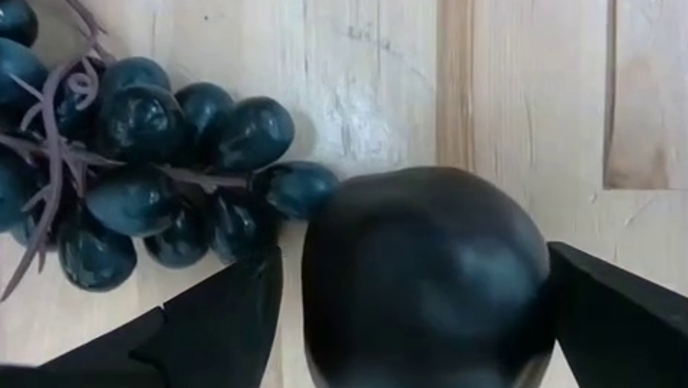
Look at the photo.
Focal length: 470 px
Can you tell how far point (336, 245) is from the camera in centimeters?
In this image, the depth of point (336, 245) is roughly 9.1 centimeters.
Find the real distance, not the image one, between point (283, 75) and point (336, 245). Measure in centimeters.
The real-world distance between point (283, 75) and point (336, 245) is approximately 5.9 centimeters.
How far is point (112, 68) from me, looking through this camera in centimeters?
The camera sees point (112, 68) at a depth of 12.0 centimeters.
Point (319, 240) is how far from point (371, 301) in centimeters?
Point (371, 301) and point (319, 240) sit about 1.8 centimeters from each other.
Can you tell if point (371, 301) is more than 3 centimeters away from the camera?
yes
please estimate depth for point (236, 59)
Measure in centimeters.
In this image, the depth of point (236, 59) is roughly 13.1 centimeters.
Depth check: is point (283, 75) in front of point (448, 188) from the camera's point of view?
no
From the camera, how far is point (319, 240) in centimeters?
The distance from the camera to point (319, 240) comes out to 9.5 centimeters.
